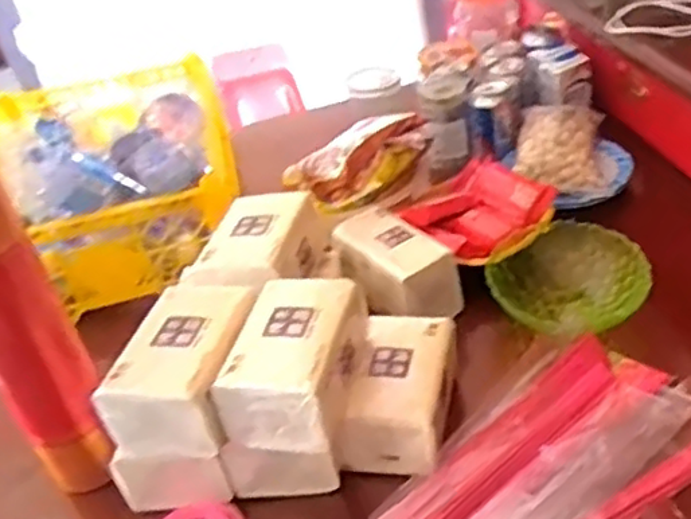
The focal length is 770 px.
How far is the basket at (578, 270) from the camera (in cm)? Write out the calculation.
Endpoints: (484, 276), (652, 276)
Physical size: about 17.0 cm
Size in pixels = 652 - 484 = 168 px
Distance from the camera = focal length * physical size / size in pixels = 770 * 17.0 / 168 = 77.9 cm
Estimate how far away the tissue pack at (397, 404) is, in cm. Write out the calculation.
Endpoints: (414, 317), (387, 474)
Physical size: about 14.0 cm
Size in pixels = sqrt((414 - 387)^2 + (474 - 317)^2) = 159 px
Distance from the camera = focal length * physical size / size in pixels = 770 * 14.0 / 159 = 67.8 cm
